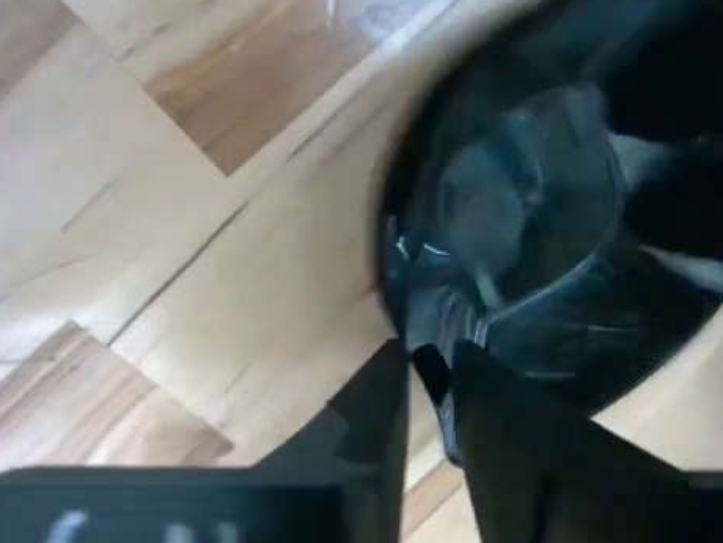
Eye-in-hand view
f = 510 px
Q1. If I'm looking through this camera, how far away is the glossy black dish at (574,227)?
A1. approximately 5 inches

Q2. What's the depth to the point at (404,63)?
A2. approximately 4 inches

Q3. Estimate how far from the lens the point at (627,98) is.
A3. approximately 4 inches

Q4. What distance separates the point at (583,367) from the camera?
A4. approximately 5 inches

Q5. Tell me how far into the scene the point at (238,244) sits, measured from the camera.
A5. approximately 4 inches

Q6. What's the camera depth reading for the point at (439,372)?
A6. approximately 4 inches

Q7. Estimate the camera's range to the point at (494,397).
A7. approximately 3 inches

